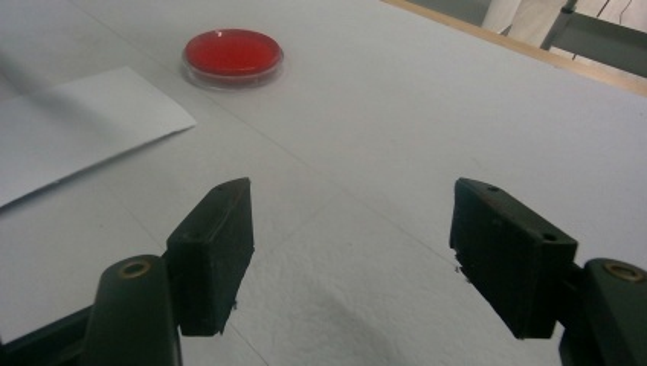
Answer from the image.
Query: Depth-wise, pixel (23, 116) or pixel (168, 29): which comes first?
Result: Pixel (23, 116).
Query: Kindly provide the distance between pixel (23, 116) and pixel (527, 244).
Result: ~27.6 centimetres.
Query: Distance to pixel (479, 174) exceeds distance to pixel (205, 253) by how much?
Result: ~14.7 centimetres.
Query: What's the range from the camera to pixel (46, 217)?
Result: ~16.0 centimetres.
Query: What's the camera depth reading for pixel (527, 244)?
Result: ~6.7 centimetres.
Query: How far off is pixel (276, 180) from whoever took this picture?
Result: ~19.2 centimetres.
